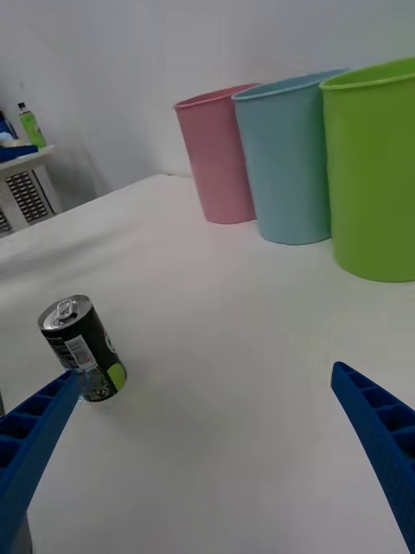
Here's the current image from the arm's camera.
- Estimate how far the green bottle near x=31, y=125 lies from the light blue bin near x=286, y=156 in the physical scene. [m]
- 1.575 meters
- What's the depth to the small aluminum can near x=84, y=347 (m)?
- 0.319 meters
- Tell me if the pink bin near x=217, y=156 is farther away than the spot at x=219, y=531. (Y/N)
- Y
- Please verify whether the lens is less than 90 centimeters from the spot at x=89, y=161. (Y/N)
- N
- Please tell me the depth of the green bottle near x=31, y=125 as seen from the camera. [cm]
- 160.2 centimeters
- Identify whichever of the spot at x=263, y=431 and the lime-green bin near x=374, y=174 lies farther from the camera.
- the lime-green bin near x=374, y=174
